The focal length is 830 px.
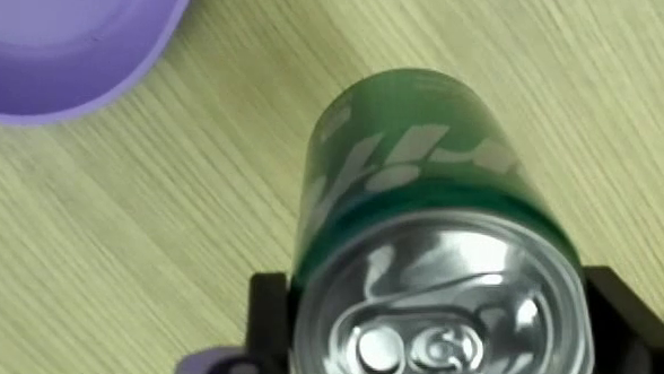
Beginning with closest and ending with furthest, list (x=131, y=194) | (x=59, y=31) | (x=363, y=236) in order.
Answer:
(x=363, y=236) → (x=59, y=31) → (x=131, y=194)

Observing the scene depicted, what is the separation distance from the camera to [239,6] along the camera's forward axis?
0.993 feet

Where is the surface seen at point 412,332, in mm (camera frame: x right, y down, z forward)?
(14, 26, 145)

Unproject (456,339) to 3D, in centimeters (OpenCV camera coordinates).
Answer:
(2.2, 2.7, 14.5)

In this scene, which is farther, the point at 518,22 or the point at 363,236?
the point at 518,22

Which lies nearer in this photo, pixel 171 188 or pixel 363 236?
pixel 363 236

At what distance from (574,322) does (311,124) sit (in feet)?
0.62

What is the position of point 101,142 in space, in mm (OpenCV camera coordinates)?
(-90, -17, 318)

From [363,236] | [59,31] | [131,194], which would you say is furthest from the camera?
[131,194]

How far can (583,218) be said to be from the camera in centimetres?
34.7

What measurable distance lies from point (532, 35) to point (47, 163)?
19.1cm

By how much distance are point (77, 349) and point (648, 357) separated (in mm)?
280

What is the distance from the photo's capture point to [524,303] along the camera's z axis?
0.473 feet

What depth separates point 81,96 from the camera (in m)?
0.29

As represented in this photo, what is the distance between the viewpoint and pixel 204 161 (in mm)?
325

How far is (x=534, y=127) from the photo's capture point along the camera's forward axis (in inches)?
12.97

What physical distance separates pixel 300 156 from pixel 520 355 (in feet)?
0.63

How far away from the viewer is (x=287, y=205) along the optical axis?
0.34 metres

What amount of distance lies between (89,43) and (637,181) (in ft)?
0.72

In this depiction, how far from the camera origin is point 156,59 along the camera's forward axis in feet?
0.94

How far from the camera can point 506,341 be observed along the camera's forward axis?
5.73 inches

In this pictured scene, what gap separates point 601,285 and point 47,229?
24.3cm

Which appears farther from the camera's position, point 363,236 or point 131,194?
point 131,194
